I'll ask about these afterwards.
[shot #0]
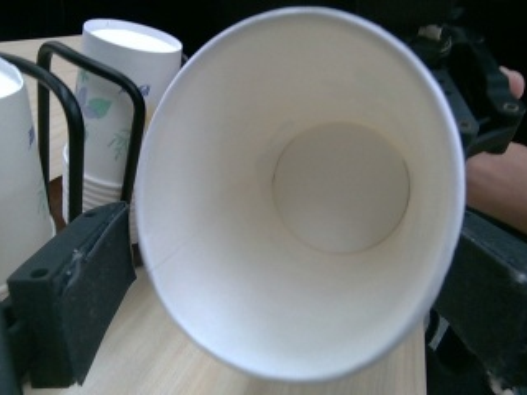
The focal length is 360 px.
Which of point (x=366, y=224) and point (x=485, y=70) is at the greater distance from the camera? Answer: point (x=485, y=70)
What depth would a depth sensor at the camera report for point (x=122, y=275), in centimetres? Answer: 9.6 centimeters
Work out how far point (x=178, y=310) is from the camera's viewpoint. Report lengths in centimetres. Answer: 8.5 centimeters
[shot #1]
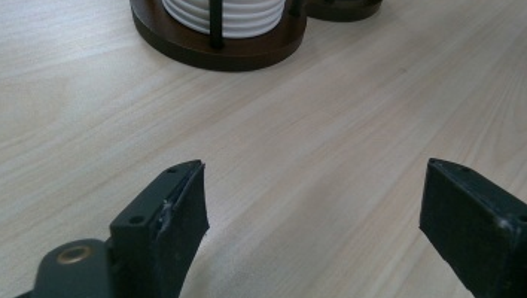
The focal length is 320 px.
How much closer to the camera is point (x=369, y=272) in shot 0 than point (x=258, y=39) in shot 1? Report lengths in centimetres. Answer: 7.4 centimeters
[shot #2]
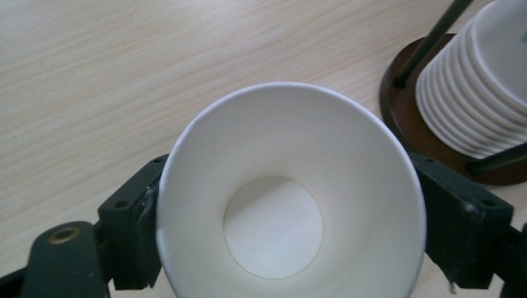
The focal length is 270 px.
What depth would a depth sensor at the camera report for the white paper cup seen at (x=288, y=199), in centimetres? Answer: 14.5 centimeters
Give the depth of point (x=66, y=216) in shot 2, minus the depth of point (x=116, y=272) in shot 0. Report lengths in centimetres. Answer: 5.4 centimeters
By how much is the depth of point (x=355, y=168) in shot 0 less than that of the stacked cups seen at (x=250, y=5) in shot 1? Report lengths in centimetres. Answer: 4.9 centimeters
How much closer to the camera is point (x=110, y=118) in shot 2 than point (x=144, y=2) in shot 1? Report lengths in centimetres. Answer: 2.6 centimeters
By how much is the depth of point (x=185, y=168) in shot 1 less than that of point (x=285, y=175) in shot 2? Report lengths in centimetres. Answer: 6.1 centimeters
